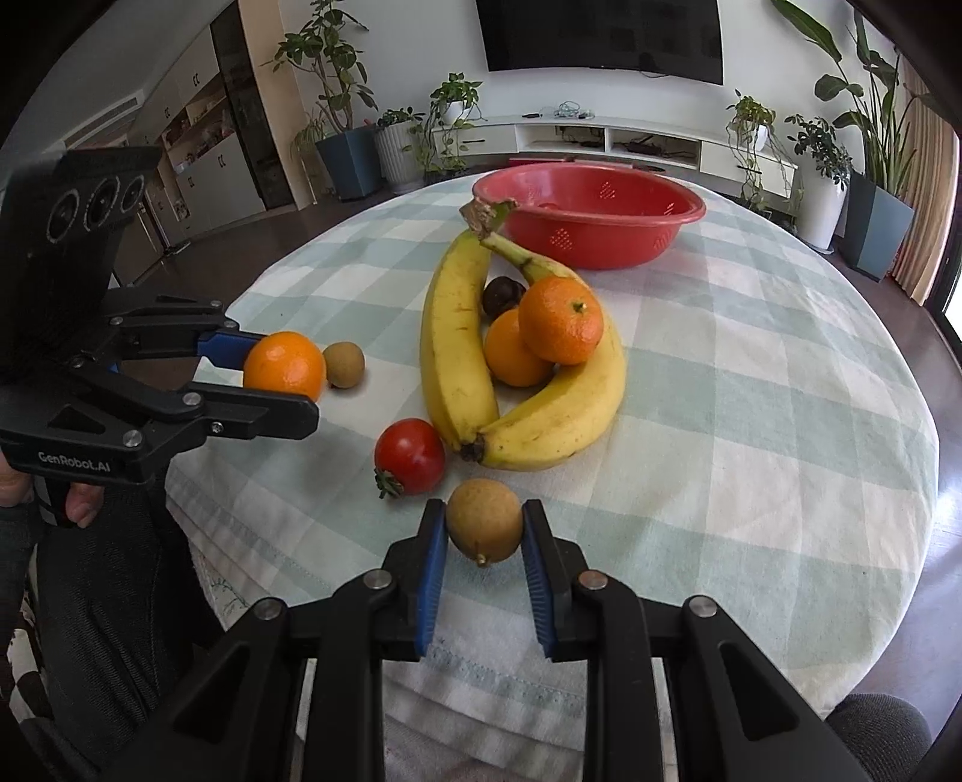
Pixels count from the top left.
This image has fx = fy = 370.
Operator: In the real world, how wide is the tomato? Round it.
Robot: The estimated width of the tomato is 3 cm.
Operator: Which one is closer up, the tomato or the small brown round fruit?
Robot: Checking the tomato against the small brown round fruit, the one with less depth is the small brown round fruit.
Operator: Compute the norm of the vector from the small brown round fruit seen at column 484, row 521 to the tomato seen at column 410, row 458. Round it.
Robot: The real-world distance between the small brown round fruit and the tomato is approximately 5 cm.
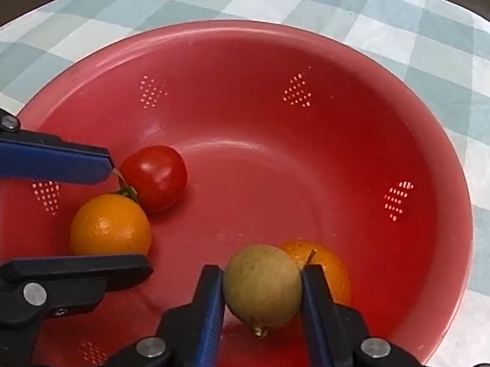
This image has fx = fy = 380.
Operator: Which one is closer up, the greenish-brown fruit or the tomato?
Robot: Checking the greenish-brown fruit against the tomato, the one with less depth is the greenish-brown fruit.
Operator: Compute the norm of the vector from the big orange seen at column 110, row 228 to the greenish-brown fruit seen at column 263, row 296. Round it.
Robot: The real-world distance between the big orange and the greenish-brown fruit is approximately 7 cm.
